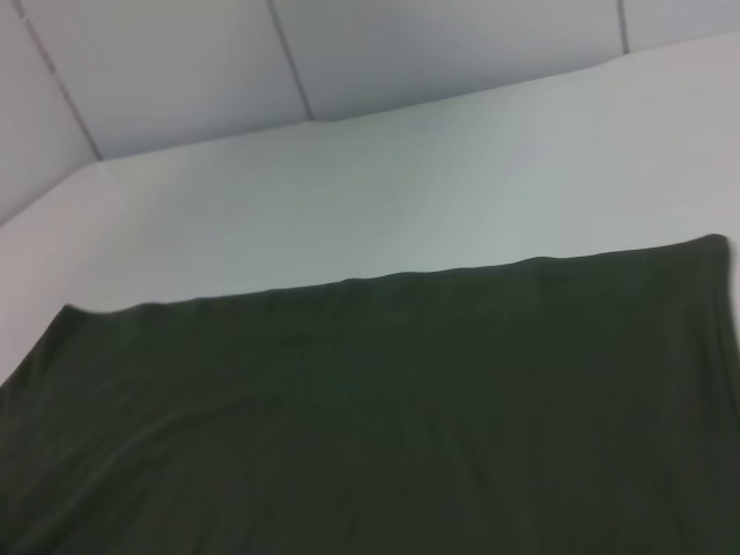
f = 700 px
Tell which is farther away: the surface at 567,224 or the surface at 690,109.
The surface at 690,109.
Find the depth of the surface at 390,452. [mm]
367 mm.
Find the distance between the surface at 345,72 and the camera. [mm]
886 mm.
